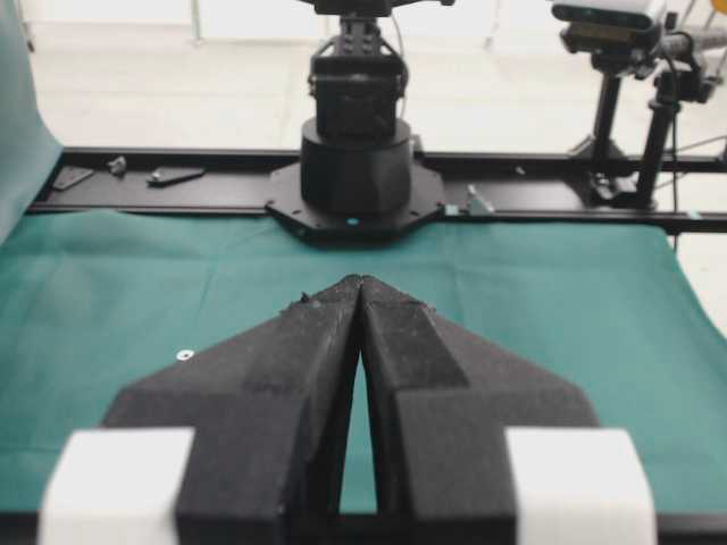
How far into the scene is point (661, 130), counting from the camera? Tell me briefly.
It's about 76.2cm away.
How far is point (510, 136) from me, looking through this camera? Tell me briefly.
About 265.9cm from the camera.
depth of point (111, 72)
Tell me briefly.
309.0cm, roughly.
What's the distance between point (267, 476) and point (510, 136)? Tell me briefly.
271.7cm or so.
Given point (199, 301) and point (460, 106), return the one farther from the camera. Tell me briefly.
point (460, 106)
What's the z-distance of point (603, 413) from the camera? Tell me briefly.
I'd estimate 51.5cm.
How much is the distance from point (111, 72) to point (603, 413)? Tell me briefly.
Straight line: 299.5cm.
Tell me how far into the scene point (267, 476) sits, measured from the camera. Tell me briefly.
It's roughly 5.5cm from the lens.
